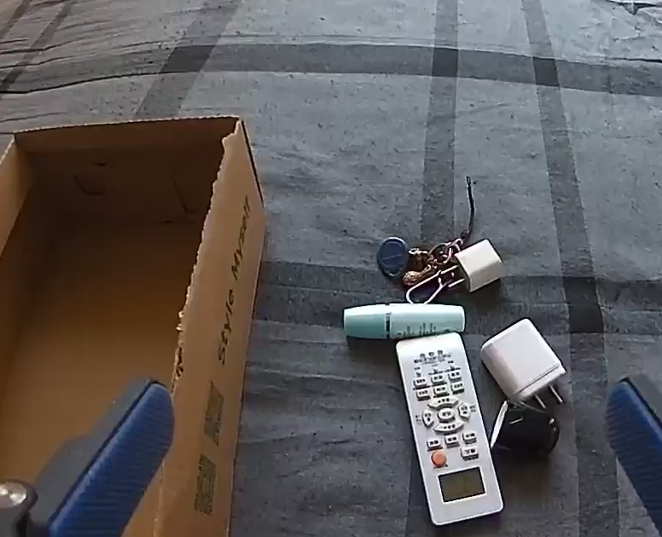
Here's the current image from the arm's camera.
Tell me if pixel x=99, y=245 is nearer to the camera than 18 centimetres. Reply YES or NO. -> NO
Camera distance of pixel x=472, y=174? Reply in plain English. -> Pixel x=472, y=174 sits about 46.2 centimetres away.
In this image, is pixel x=358, y=230 over 21 centimetres away from the camera? Reply YES or NO. -> YES
Compute the depth difference, pixel x=405, y=232 minus pixel x=252, y=509. Reply in plain English. -> Around 10.9 centimetres, I think.
Need depth of pixel x=362, y=77 from the camera. Reply in plain English. -> The camera is 54.7 centimetres from pixel x=362, y=77.
Checking: how far is pixel x=183, y=95 from my camera right now? Reply in plain English. -> Depth: 55.7 centimetres.
